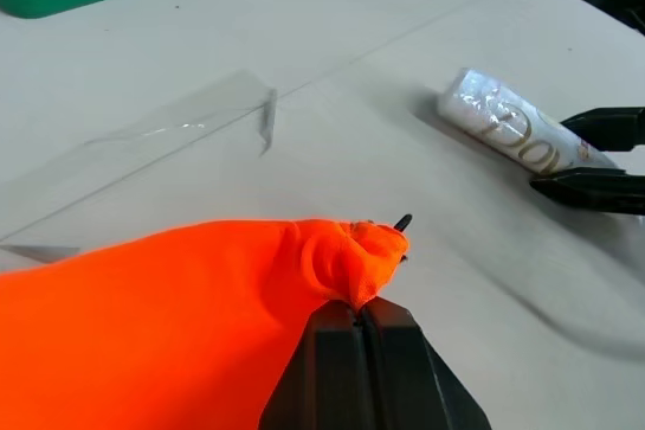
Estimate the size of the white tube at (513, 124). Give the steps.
Real size ≈ 9.5 cm
Edges: (450, 86), (583, 166)
Apparent size = √((583 - 450)² + (166 - 86)²) = 155 px
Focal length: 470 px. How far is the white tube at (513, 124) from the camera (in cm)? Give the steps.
Depth = focal length · real size / apparent size = 470 · 9.5 / 155 = 28.8 cm
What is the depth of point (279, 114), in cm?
27.3
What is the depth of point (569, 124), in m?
0.306
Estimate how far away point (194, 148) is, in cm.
23.9
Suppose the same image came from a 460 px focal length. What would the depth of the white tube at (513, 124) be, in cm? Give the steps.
Depth = focal length · real size / apparent size = 460 · 9.5 / 155 = 28.2 cm
